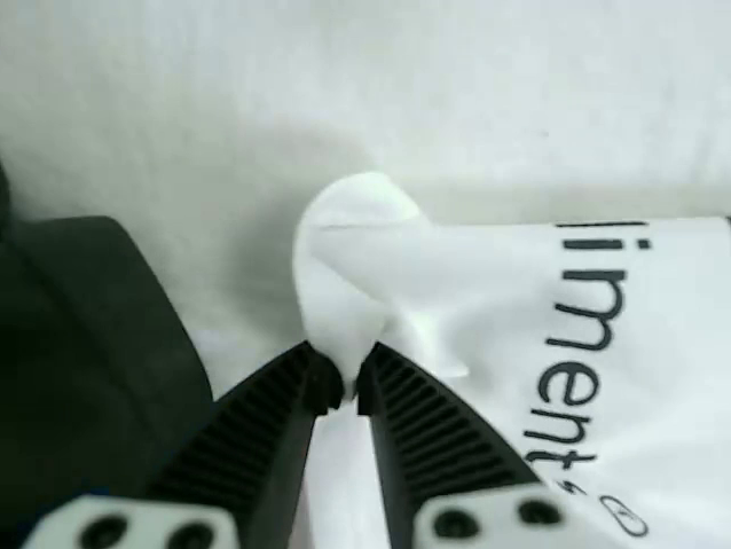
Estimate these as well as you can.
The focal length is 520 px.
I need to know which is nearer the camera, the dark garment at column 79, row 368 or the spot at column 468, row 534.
the spot at column 468, row 534

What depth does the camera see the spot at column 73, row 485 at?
116 millimeters

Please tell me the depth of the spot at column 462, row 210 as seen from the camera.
117 millimeters

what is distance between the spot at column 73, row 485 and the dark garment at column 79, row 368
29 millimeters

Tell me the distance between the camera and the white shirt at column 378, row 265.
118 millimeters

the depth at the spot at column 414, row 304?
122 millimeters

